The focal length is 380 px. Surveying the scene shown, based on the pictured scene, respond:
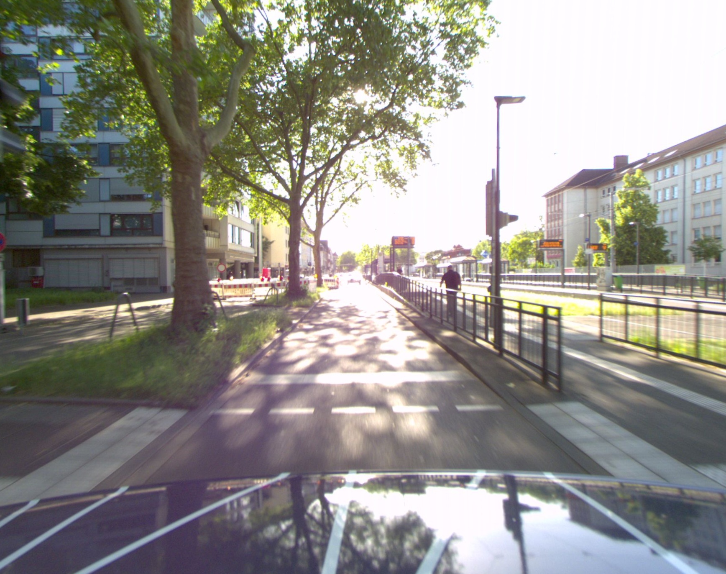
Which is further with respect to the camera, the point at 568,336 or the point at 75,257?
the point at 75,257

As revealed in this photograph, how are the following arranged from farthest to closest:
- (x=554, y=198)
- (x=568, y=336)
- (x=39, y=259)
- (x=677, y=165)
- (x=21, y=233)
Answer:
(x=554, y=198) → (x=677, y=165) → (x=39, y=259) → (x=21, y=233) → (x=568, y=336)

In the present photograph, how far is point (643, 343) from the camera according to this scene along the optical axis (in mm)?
7247

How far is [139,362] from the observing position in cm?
599

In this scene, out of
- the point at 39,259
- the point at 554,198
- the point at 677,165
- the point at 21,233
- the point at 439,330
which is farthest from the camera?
the point at 554,198

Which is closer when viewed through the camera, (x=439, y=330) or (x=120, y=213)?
(x=439, y=330)

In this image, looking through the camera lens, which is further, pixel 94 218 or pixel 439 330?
pixel 94 218

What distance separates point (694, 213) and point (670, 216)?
4069 mm

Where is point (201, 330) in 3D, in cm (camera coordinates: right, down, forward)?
(-306, 82, 705)

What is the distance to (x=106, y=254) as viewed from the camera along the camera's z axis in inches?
1152

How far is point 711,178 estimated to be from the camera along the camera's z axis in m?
49.4

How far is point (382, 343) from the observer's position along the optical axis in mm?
8904

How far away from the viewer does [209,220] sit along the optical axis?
34658mm

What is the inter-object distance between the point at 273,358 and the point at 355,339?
2.49 m

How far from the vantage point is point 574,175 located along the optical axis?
245 feet

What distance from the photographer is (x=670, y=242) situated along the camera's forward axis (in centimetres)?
5624

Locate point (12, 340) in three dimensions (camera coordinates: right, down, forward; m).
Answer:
(-9.59, 1.46, 10.11)

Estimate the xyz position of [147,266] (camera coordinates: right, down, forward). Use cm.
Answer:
(-1699, -157, 2927)

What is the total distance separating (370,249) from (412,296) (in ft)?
131

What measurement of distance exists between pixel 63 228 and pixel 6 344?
25.2 m

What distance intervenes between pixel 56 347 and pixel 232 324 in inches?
157

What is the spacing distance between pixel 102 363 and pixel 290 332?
5264 mm

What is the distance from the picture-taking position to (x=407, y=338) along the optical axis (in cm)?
953
